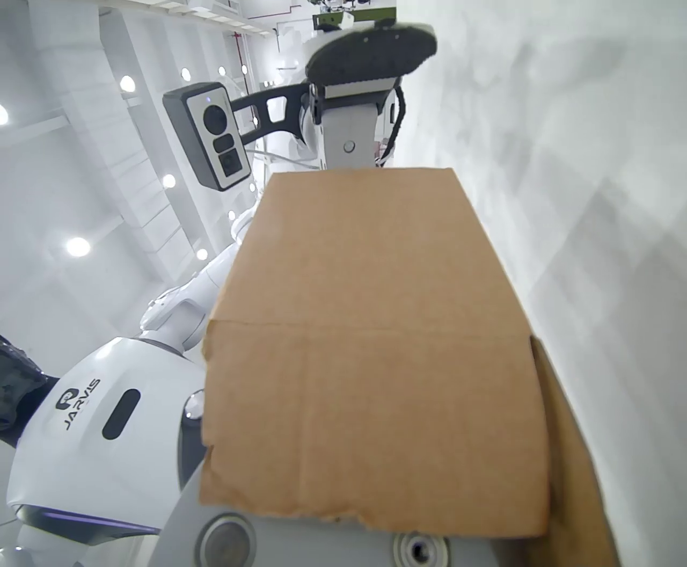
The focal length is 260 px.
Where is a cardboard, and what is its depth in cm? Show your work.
Location: (373, 384)
Edge pixels: (203, 348), (532, 354)
Size in the image = √((532 − 203)² + (354 − 348)²) = 329 px
True size ≈ 7.0 cm
Distance = focal length × true size ÷ size in the image = 260 × 7.0 ÷ 329 = 5.5 cm
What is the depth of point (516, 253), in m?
0.16
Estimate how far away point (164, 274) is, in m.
4.92
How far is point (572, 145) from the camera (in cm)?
10.7
